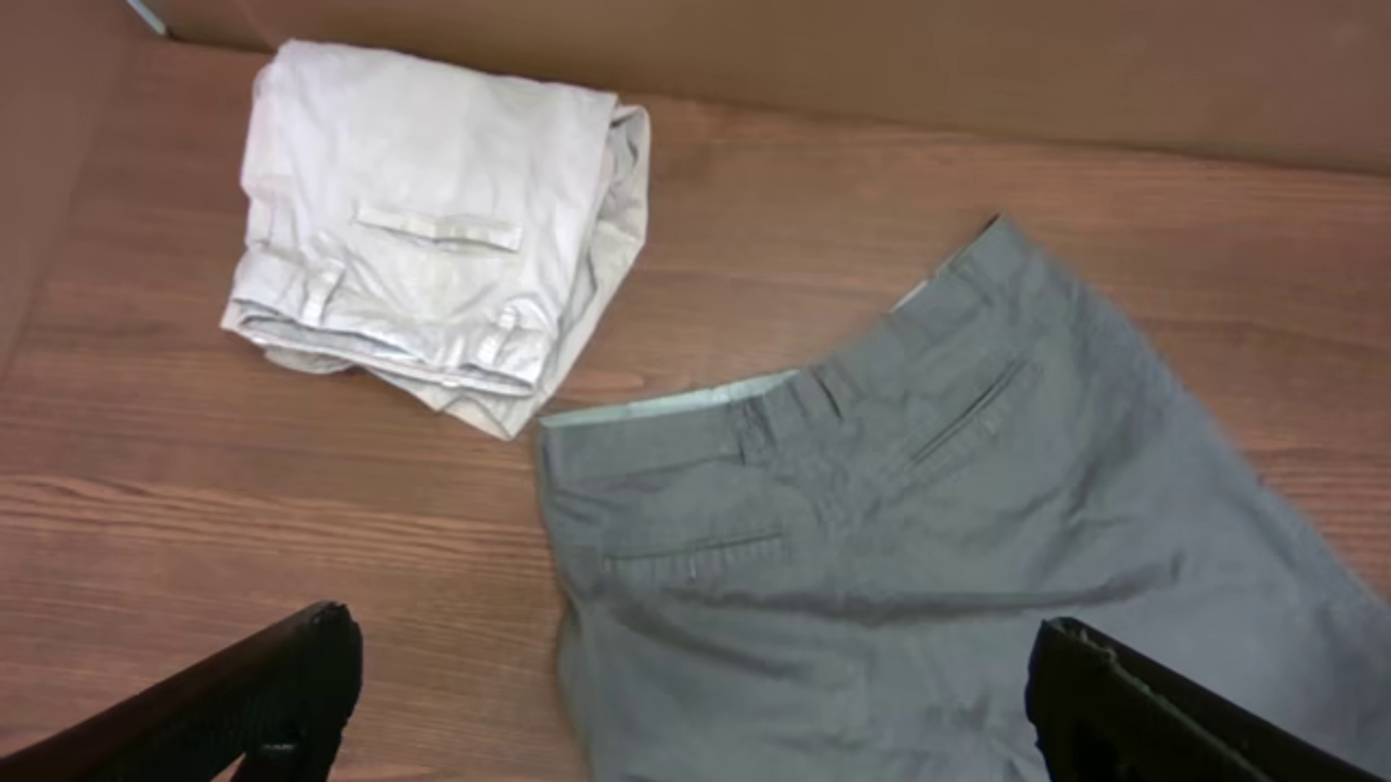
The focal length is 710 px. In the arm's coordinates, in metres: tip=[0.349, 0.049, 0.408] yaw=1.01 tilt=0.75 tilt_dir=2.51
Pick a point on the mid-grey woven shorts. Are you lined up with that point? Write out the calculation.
Mid-grey woven shorts: at (829, 522)
Spot straight below the gripper: (656, 612)
Error right in the image: about 0.124 m
Error up in the image: about 0.064 m
Image right, in the arm's axes = (cos(yaw), sin(yaw)) = (cos(1.01), sin(1.01)) = (0.532, 0.847)
Image up, in the arm's axes = (-sin(yaw), cos(yaw)) = (-0.847, 0.532)
Move = error right * image right + error up * image up = 0.124 * (0.532, 0.847) + 0.064 * (-0.847, 0.532) = (0.012, 0.139) m
Target = tip + move = (0.349, 0.049) + (0.012, 0.139) = (0.361, 0.188) m
Distance to move = sqrt(0.012^2 + 0.139^2) = 0.140 m
Lined up (within 0.02 m)? 0.140 >= 0.02, so no
